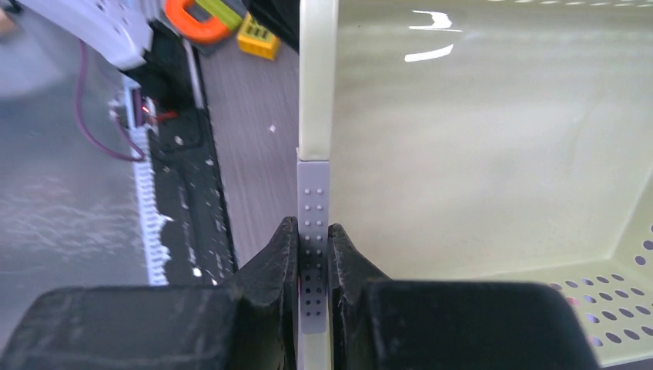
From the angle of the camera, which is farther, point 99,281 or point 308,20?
point 99,281

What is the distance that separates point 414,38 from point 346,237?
124 mm

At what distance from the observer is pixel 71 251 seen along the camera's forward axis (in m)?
0.514

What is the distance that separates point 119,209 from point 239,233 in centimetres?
19.8

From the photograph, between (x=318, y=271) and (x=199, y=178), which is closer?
(x=318, y=271)

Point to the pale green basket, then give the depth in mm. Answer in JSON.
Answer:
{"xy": [493, 154], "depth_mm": 243}

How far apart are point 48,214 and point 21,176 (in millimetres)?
84

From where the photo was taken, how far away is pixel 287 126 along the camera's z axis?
0.576 meters

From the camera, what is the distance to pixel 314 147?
4.41 inches

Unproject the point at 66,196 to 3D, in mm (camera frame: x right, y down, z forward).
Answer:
(-416, 11, 535)

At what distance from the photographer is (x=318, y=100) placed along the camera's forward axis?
0.107m

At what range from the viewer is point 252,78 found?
59.7 centimetres

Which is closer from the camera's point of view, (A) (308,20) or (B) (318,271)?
(A) (308,20)

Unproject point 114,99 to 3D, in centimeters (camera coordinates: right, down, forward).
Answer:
(-36.5, -15.8, 57.9)

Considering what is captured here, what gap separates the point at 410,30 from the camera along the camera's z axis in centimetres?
17.8

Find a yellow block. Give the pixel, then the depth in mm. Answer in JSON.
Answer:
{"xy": [258, 40], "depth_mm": 578}

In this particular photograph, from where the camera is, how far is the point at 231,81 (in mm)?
595

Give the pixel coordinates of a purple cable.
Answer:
(88, 136)

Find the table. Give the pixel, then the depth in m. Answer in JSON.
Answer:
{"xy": [254, 146], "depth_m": 0.567}

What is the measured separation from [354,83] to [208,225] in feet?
1.370

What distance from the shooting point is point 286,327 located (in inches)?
3.02
